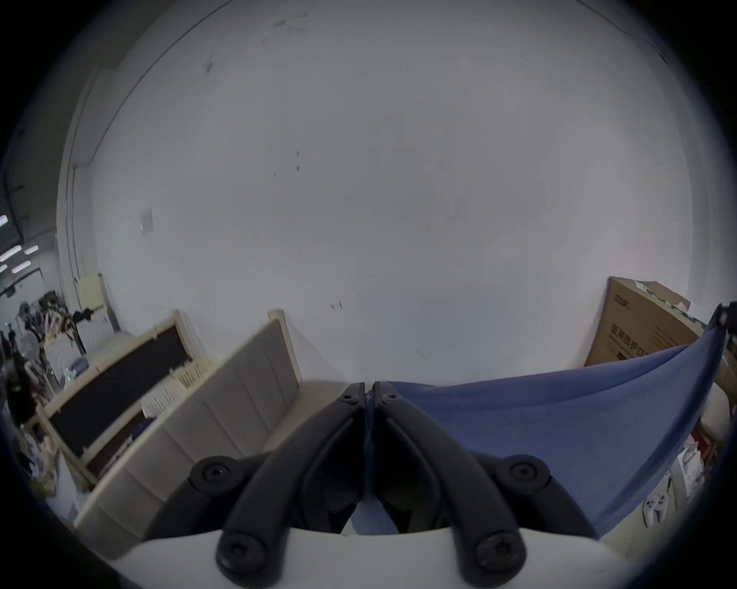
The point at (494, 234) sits 65.2 centimetres from the camera.
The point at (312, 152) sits 66.0 centimetres from the camera.
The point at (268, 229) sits 79.3 centimetres from the camera.
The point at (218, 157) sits 71.0 centimetres from the camera.
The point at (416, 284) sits 76.7 centimetres from the camera.
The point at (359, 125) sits 60.0 centimetres from the camera.
